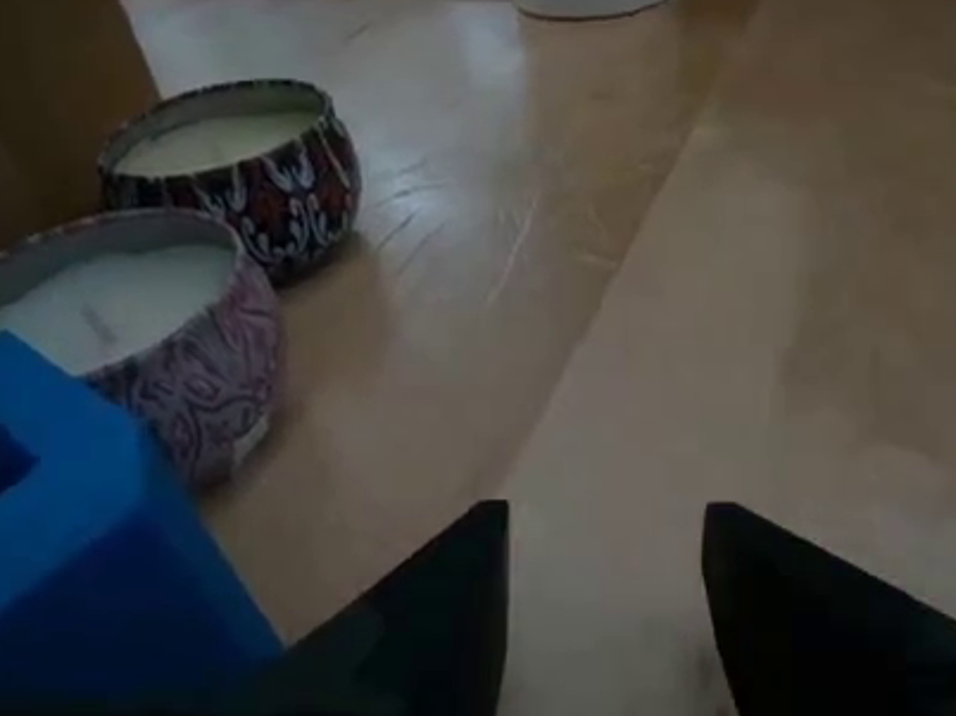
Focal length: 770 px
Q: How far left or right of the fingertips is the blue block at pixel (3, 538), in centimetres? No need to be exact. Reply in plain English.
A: Seen from the wrist camera, the blue block at pixel (3, 538) is offset from the fingertips by 6 cm left.
